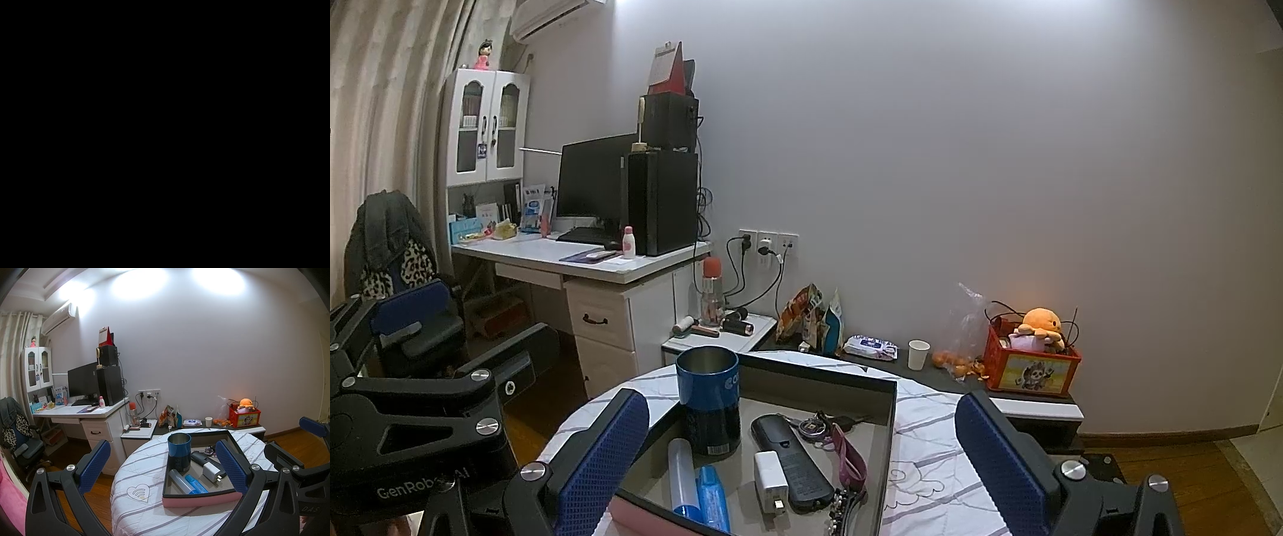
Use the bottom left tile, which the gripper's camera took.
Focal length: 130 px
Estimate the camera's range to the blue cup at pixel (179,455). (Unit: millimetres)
319

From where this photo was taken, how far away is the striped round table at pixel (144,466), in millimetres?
382

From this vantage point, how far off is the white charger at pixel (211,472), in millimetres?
278

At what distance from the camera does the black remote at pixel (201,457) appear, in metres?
0.369

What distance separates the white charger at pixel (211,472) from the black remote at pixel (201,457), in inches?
3.6

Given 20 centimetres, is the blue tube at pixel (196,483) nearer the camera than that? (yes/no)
no

